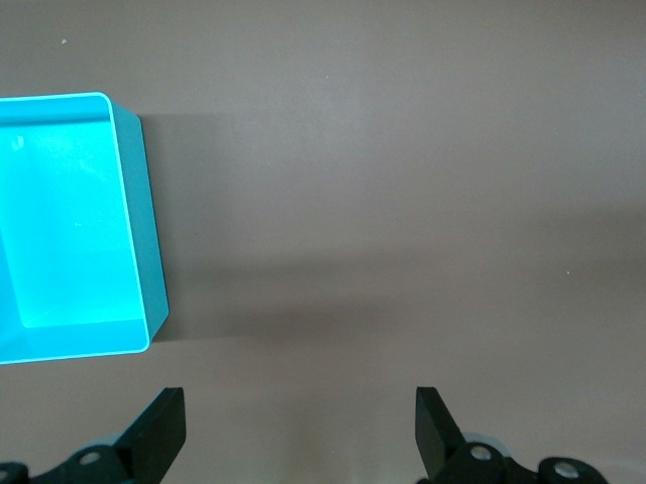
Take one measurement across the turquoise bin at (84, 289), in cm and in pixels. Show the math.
Physical size ≈ 32.3 cm
Edge pixels: (68, 95), (85, 356)
Apparent size = √((85 - 68)² + (356 - 95)²) = 262 px
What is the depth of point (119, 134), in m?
0.453
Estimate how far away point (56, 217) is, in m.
0.565
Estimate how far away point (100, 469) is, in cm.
9.9
